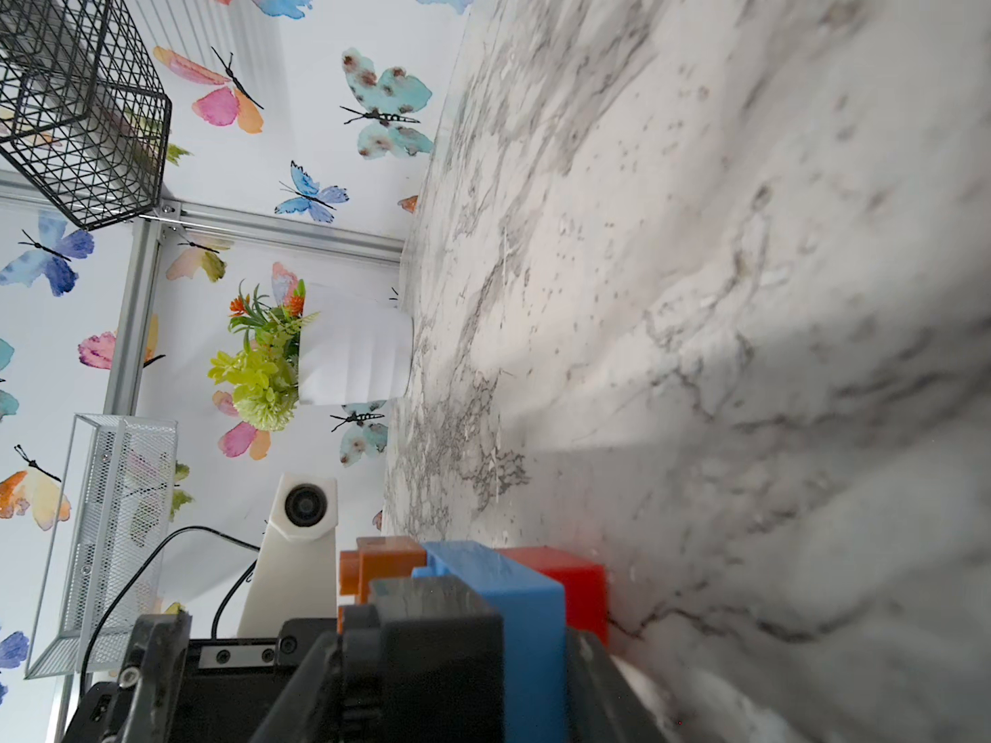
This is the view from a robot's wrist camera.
(1) In 3D, how far are the fingertips from the glossy square black brick located at column 433, row 675?
a: 3 centimetres
b: 2 centimetres
Solution: a
